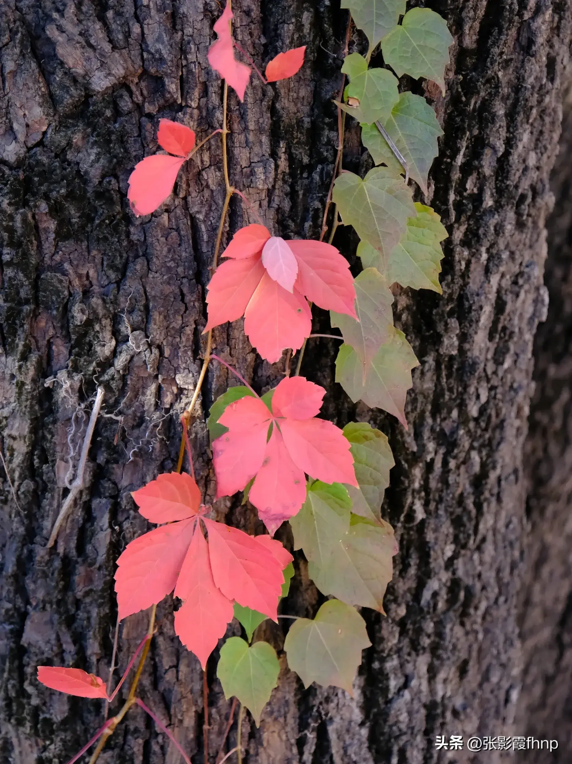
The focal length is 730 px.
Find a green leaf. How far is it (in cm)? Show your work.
Location: (367, 316)
Endpoints: (363, 375), (375, 269)
Apparent size = sqrt((375 - 363)^2 + (375 - 269)^2) = 107 px
True size ≈ 5.3 cm
Depth = focal length * true size / apparent size = 730 * 5.3 / 107 = 36.2 cm
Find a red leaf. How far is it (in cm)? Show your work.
Location: (281, 450)
Endpoints: (219, 496), (324, 392)
Apparent size = sqrt((324 - 219)^2 + (496 - 392)^2) = 148 px
True size ≈ 6.7 cm
Depth = focal length * true size / apparent size = 730 * 6.7 / 148 = 33.0 cm
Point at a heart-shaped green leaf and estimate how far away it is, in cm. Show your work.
Location: (406, 138)
Endpoints: (404, 172), (409, 92)
Apparent size = sqrt((409 - 404)^2 + (172 - 92)^2) = 80 px
True size ≈ 4.0 cm
Depth = focal length * true size / apparent size = 730 * 4.0 / 80 = 36.5 cm
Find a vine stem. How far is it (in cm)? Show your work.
Location: (215, 263)
Endpoints: (180, 469), (226, 83)
Apparent size = sqrt((226 - 180)^2 + (469 - 83)^2) = 389 px
True size ≈ 19.8 cm
Depth = focal length * true size / apparent size = 730 * 19.8 / 389 = 37.2 cm
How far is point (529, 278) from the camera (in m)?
0.46
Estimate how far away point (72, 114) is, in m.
0.36
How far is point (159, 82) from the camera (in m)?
0.36
